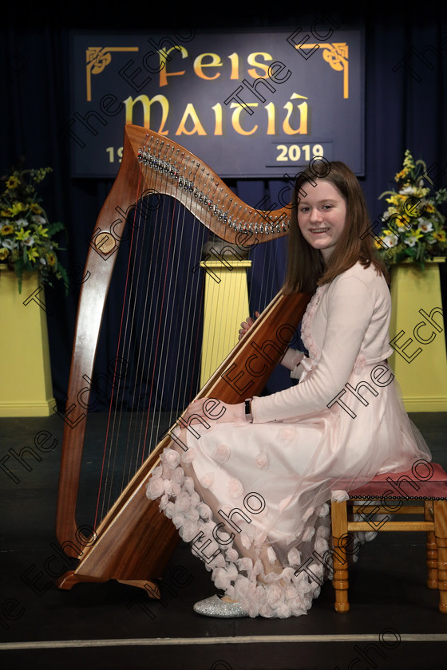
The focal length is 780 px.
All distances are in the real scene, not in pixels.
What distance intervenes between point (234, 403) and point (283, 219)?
56 cm

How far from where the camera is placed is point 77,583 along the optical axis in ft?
7.33

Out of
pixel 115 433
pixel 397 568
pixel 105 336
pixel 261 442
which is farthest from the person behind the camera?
pixel 105 336

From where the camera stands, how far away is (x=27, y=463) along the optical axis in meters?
3.80

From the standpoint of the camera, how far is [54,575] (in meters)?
2.32

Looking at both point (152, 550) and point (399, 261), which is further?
point (399, 261)

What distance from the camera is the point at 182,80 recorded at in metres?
5.22

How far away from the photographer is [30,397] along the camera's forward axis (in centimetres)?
509

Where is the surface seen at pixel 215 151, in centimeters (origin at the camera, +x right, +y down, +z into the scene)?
(-5, -122, 520)

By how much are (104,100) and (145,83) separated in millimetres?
293

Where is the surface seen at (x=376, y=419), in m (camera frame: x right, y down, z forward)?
(0.40, 0.22, 2.03)

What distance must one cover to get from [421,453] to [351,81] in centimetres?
364

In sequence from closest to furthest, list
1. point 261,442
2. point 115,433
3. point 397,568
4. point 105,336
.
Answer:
1. point 261,442
2. point 397,568
3. point 115,433
4. point 105,336

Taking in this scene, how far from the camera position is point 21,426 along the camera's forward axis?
15.5 feet

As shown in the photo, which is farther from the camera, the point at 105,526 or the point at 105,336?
the point at 105,336

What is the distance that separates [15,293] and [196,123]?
64.4 inches

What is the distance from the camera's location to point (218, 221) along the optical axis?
2.25 meters

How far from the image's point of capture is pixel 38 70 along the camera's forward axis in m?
5.33

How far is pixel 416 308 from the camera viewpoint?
16.3 ft

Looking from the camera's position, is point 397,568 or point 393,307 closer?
point 397,568

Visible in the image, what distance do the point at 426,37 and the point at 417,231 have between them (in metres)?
1.40

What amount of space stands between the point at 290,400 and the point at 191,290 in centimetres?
325

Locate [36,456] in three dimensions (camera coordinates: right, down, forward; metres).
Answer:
(-0.94, 0.61, 3.92)
